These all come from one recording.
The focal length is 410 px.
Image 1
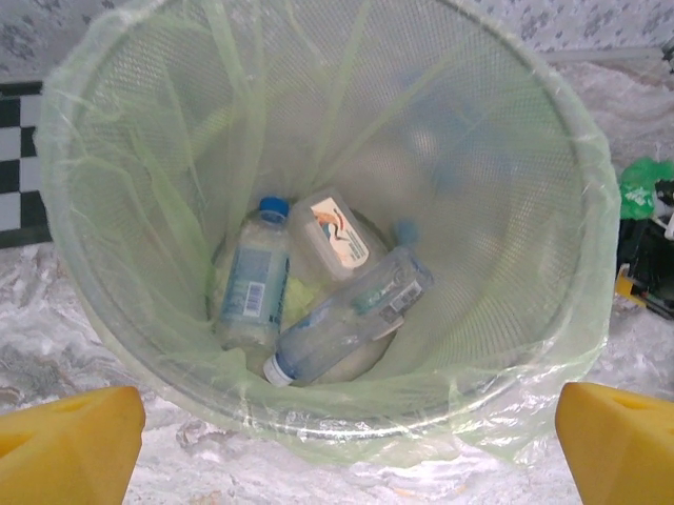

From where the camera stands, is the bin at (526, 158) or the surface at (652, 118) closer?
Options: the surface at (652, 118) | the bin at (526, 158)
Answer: the bin at (526, 158)
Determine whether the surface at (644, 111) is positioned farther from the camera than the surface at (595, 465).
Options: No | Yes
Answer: Yes
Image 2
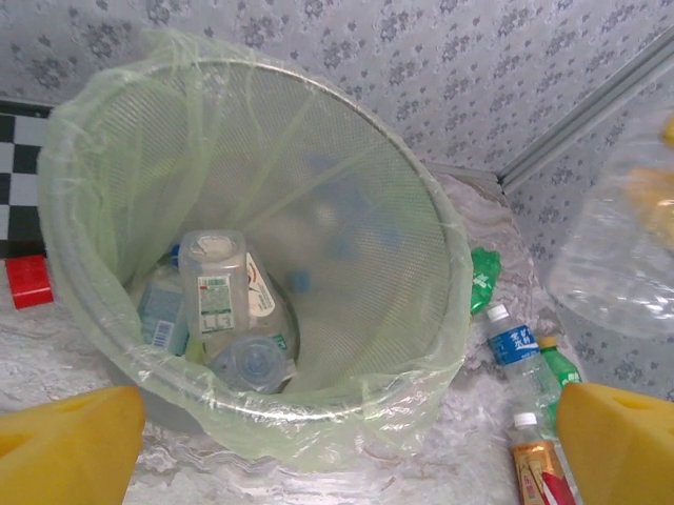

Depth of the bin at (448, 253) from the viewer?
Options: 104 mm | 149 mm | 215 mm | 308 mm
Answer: 308 mm
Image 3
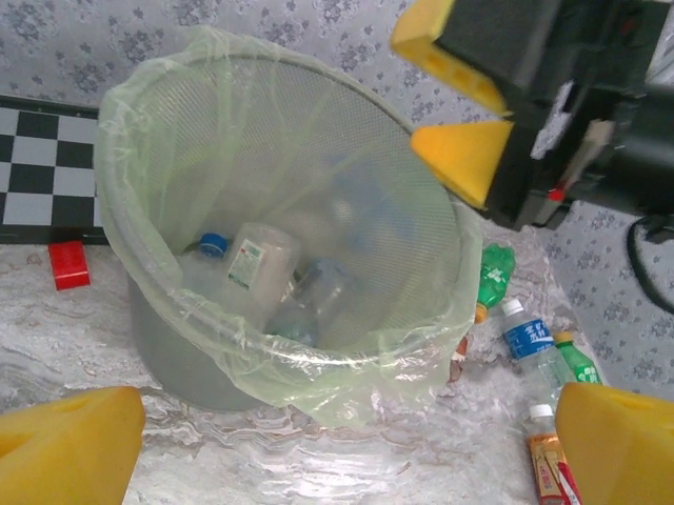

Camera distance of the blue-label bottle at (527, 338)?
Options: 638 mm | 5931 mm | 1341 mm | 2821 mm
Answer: 638 mm
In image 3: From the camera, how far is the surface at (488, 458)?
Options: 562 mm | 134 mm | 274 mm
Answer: 562 mm
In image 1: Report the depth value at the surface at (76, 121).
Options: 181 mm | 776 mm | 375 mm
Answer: 181 mm
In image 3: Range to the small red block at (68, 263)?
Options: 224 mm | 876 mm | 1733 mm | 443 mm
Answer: 443 mm
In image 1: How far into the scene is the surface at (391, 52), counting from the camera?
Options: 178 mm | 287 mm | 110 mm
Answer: 287 mm
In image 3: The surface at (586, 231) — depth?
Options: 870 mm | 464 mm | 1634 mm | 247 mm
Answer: 870 mm
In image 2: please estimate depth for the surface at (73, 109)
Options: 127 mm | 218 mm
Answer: 218 mm
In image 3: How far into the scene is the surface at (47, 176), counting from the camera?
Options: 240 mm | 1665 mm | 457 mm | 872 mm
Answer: 457 mm
